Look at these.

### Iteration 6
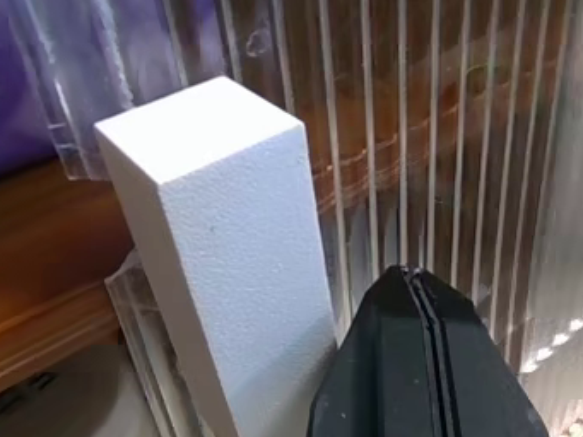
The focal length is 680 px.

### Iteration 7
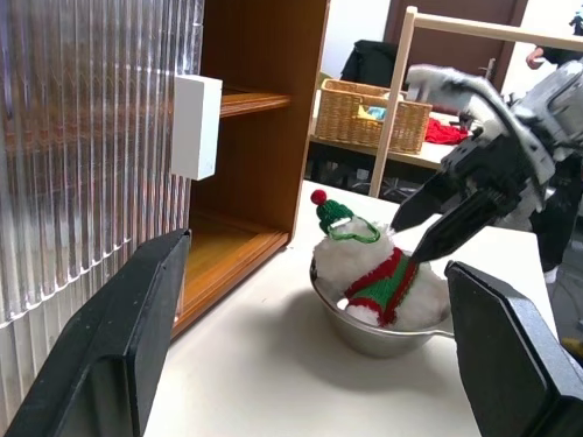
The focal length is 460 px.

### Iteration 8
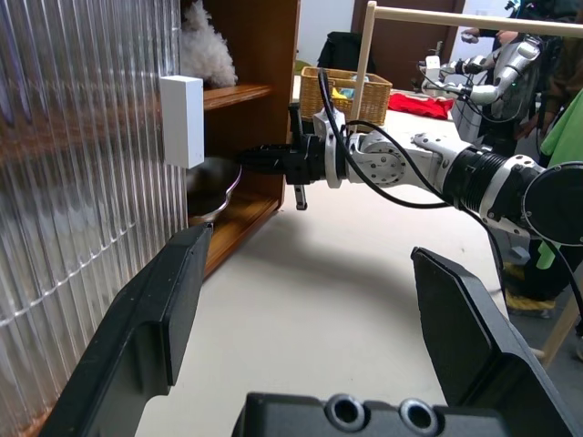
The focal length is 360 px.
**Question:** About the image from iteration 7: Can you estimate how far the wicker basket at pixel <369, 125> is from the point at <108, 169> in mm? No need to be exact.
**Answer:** 1068 millimeters

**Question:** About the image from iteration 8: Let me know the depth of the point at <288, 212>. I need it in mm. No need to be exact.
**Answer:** 491 millimeters

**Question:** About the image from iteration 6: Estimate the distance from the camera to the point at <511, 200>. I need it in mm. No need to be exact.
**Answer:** 143 millimeters

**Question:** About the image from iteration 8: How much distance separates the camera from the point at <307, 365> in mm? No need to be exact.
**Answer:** 276 millimeters

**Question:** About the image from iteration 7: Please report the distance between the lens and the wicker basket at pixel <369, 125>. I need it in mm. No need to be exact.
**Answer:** 1211 millimeters

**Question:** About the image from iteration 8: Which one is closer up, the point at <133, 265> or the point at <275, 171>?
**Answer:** the point at <133, 265>

